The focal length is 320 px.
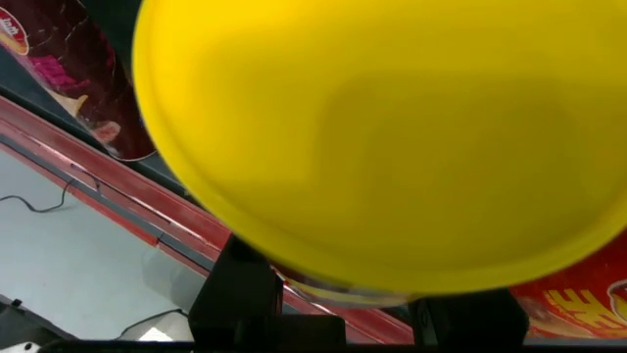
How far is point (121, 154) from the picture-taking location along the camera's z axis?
30.2 cm

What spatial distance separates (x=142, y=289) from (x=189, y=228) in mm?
1034

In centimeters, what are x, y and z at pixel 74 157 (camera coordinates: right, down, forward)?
(-27.1, -2.4, 36.7)

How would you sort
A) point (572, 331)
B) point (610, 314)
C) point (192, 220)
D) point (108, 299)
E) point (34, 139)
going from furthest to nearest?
point (108, 299) → point (34, 139) → point (192, 220) → point (572, 331) → point (610, 314)

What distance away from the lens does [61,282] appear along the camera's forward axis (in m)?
1.196

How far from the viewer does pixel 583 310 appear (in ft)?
0.518

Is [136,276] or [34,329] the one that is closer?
[34,329]

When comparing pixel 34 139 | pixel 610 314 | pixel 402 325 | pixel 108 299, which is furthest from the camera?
pixel 108 299

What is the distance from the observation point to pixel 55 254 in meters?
1.237

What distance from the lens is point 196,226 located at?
0.324 meters

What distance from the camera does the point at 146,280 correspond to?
3.876 feet

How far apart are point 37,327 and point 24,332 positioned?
0.012 m

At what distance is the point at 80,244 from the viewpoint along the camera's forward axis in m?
1.244

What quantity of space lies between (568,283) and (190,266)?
115.2cm

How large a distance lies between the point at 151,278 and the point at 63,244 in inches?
15.61

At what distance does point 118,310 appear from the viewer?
1150 millimetres

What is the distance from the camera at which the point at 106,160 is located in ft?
1.124

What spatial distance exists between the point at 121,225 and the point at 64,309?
1.152 feet

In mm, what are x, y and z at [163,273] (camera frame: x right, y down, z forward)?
(-549, 349, 1187)

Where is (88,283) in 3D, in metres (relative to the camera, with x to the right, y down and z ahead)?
(-0.825, 0.390, 1.190)

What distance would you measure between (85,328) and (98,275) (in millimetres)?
181

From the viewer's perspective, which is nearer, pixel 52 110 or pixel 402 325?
pixel 402 325

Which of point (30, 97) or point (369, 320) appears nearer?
point (369, 320)
